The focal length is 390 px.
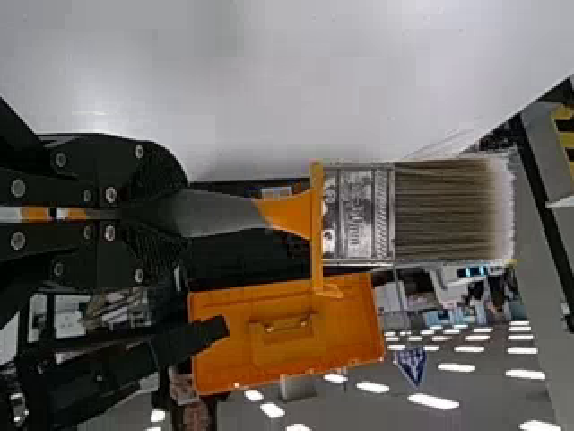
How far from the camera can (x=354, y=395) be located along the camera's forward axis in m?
7.48

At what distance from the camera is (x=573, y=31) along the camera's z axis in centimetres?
35.8

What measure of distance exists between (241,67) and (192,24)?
0.07m

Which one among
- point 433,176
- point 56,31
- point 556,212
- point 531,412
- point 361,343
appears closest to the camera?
point 433,176

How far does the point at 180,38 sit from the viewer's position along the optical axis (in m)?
0.31

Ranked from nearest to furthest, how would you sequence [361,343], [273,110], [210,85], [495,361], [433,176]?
[433,176] → [210,85] → [273,110] → [361,343] → [495,361]

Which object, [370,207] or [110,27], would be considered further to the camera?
[110,27]

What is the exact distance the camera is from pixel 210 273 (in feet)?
1.80

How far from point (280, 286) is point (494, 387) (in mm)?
7218

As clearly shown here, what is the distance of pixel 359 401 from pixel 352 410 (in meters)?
0.22

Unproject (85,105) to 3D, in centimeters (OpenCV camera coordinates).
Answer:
(-19.4, -10.7, 38.4)

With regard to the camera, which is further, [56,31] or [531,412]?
[531,412]

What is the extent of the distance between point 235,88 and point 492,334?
8483 millimetres

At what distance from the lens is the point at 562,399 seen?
87.12 inches

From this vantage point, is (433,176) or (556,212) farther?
(556,212)

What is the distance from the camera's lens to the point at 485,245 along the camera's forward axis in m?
0.18

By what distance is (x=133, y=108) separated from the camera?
40.0 centimetres

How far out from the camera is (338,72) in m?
0.38

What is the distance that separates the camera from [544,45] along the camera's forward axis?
37.4 centimetres

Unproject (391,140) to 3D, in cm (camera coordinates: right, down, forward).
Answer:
(15.0, -10.7, 54.8)

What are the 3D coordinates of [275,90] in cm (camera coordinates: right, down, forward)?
(-1.1, -12.8, 39.8)

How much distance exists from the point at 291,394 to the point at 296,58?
27.871ft

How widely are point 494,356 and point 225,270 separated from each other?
305.14 inches
